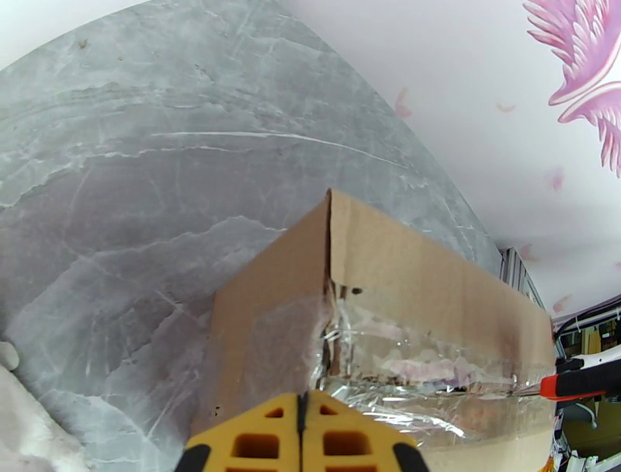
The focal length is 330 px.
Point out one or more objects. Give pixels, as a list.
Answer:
- wrinkled clear tape (404, 373)

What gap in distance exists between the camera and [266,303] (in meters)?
0.14

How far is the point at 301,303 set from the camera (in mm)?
116

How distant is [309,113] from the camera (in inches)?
14.71

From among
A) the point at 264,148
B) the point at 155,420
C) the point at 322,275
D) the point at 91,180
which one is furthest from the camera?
the point at 264,148

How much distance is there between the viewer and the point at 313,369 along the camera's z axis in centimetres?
9.6

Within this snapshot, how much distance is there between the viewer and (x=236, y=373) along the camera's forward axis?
0.493 feet

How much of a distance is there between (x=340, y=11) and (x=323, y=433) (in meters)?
0.61

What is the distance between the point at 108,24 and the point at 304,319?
40.0 centimetres

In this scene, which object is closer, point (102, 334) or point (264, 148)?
point (102, 334)

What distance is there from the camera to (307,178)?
336 millimetres

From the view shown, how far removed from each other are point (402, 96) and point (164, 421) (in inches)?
23.47

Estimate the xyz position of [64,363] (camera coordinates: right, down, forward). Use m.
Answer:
(-0.168, 0.084, 0.167)

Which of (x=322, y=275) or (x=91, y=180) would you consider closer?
(x=322, y=275)

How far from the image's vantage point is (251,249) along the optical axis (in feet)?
0.91

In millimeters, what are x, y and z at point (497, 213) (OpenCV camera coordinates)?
(397, -60, 576)

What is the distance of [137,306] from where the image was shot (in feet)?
0.70

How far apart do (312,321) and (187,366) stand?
0.16 m
